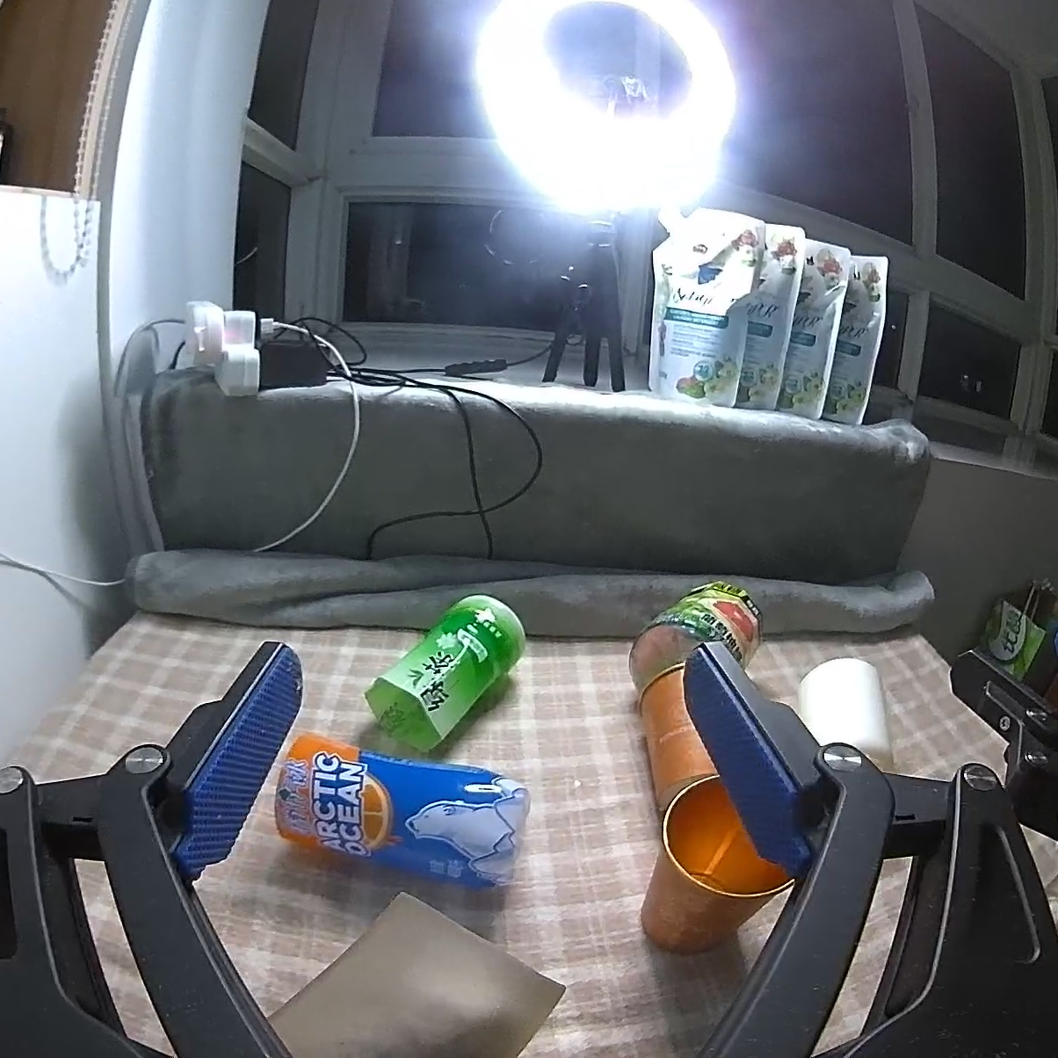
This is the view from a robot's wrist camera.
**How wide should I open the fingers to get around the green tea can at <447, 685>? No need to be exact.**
~6 cm.

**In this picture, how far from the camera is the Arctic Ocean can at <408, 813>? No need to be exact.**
~22 cm.

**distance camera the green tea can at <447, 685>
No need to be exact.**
~33 cm.

